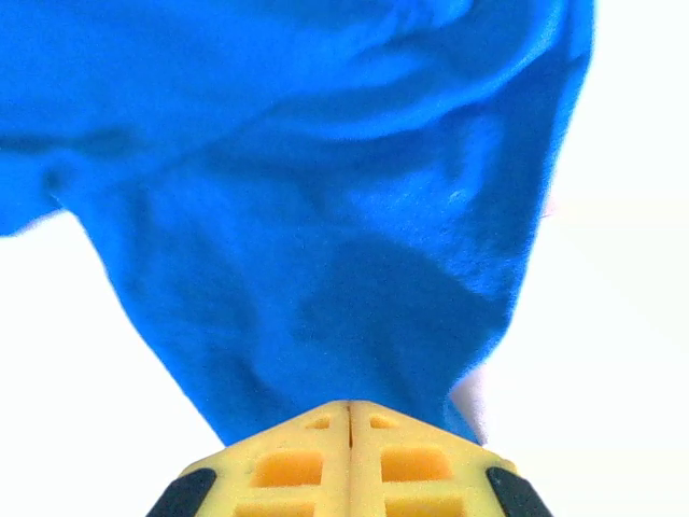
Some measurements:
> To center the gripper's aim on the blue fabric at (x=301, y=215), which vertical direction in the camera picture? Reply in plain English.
Shift up.
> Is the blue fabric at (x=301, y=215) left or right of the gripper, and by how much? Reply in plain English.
Just about 16mm left.
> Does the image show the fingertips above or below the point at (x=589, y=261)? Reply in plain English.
The fingertips appear below the point at (x=589, y=261) in the image.
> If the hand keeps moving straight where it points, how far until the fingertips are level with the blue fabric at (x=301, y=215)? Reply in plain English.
76mm.
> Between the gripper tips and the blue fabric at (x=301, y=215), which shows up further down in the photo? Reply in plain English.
In the photo, the gripper tips appear further down.
